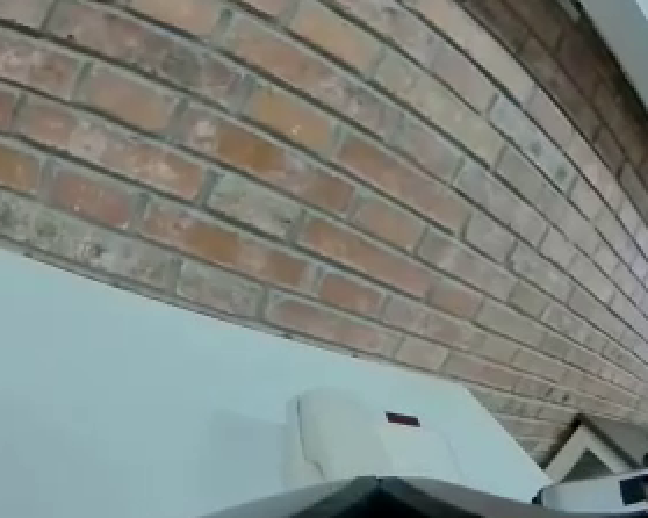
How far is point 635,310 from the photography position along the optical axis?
2.460 feet

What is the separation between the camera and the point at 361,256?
0.491 meters

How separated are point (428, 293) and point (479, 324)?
0.467ft

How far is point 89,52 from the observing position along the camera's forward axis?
1.089 ft

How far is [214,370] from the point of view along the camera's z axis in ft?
1.182

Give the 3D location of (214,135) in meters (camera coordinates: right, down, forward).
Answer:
(-0.126, -0.142, 0.397)

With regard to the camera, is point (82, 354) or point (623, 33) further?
point (623, 33)

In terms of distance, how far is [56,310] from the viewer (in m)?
0.325

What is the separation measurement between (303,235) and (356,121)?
6.27 inches

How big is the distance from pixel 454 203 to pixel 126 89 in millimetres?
446

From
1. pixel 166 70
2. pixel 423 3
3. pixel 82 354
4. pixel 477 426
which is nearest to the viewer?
pixel 82 354

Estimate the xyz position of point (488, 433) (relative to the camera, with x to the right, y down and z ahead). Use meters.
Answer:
(0.260, 0.275, 0.473)

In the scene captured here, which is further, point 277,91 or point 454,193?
point 454,193

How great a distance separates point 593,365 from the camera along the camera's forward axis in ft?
2.524

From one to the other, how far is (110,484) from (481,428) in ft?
1.665

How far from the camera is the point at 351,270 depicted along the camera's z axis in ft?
1.620

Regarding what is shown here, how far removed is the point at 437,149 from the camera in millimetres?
470

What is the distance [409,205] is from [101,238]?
399 mm

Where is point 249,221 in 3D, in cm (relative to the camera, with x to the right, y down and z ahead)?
(-9.2, -4.7, 43.7)

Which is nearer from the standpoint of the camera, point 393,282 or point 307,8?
point 307,8

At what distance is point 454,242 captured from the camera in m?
0.525

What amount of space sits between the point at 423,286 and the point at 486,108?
287mm

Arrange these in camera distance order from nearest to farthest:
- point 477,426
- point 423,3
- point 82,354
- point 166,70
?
point 82,354, point 166,70, point 423,3, point 477,426
